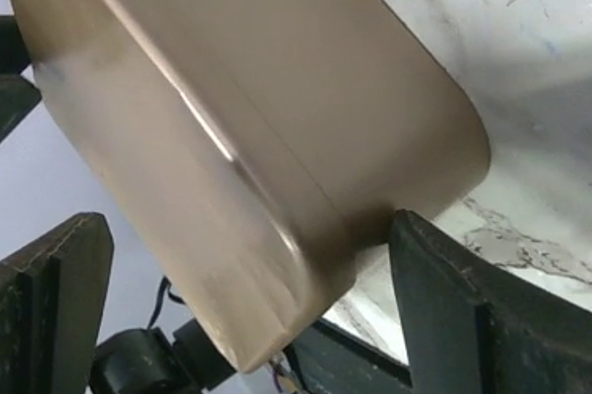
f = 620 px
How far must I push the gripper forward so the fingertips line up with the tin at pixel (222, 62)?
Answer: 2.6 centimeters
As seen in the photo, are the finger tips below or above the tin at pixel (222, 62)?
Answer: below
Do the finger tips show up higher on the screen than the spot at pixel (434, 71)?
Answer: no
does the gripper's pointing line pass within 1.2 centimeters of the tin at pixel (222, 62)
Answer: no
